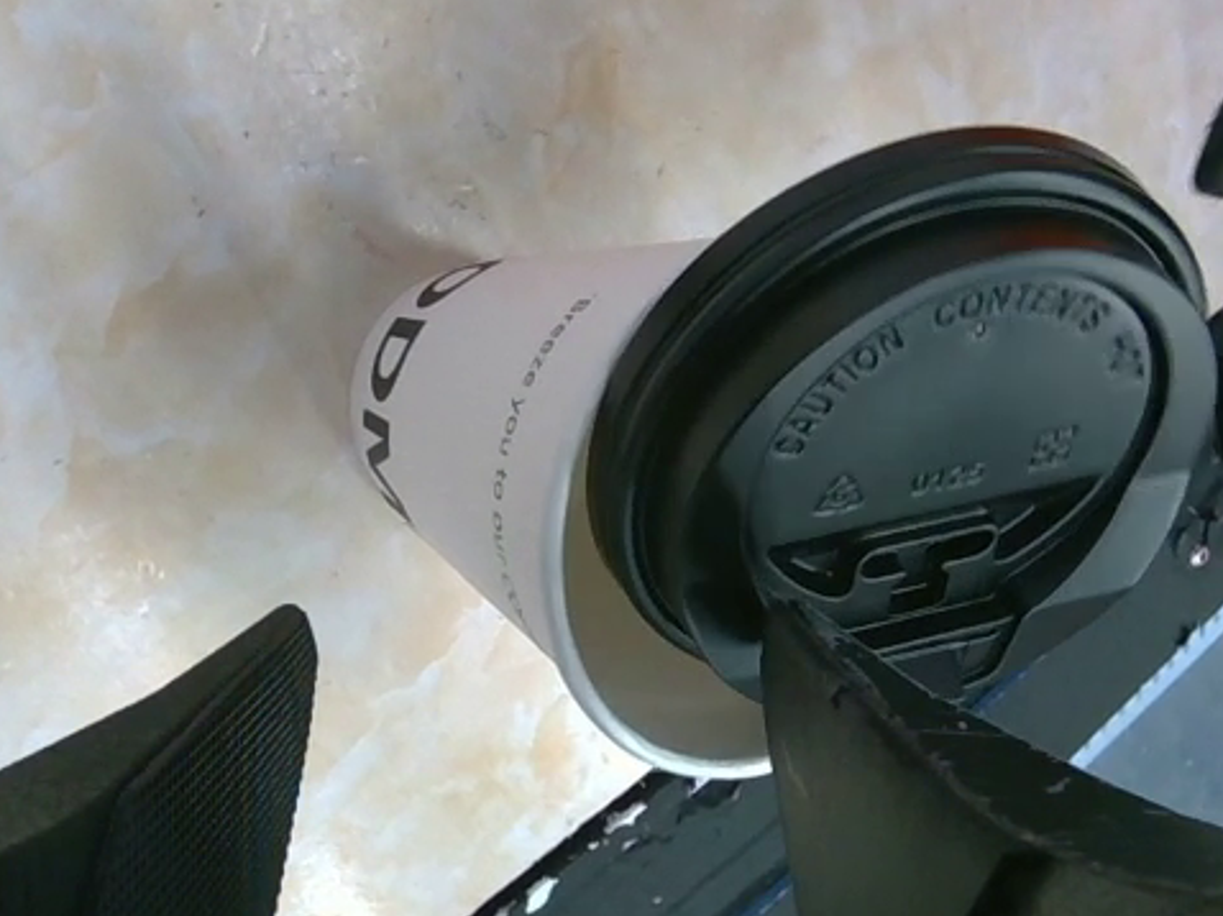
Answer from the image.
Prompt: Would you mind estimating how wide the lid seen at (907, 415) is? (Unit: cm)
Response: 8.4

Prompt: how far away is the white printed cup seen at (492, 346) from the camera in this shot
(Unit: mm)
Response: 180

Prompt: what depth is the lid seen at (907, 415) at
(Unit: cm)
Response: 13.7

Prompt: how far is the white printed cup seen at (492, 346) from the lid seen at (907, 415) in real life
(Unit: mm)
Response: 70

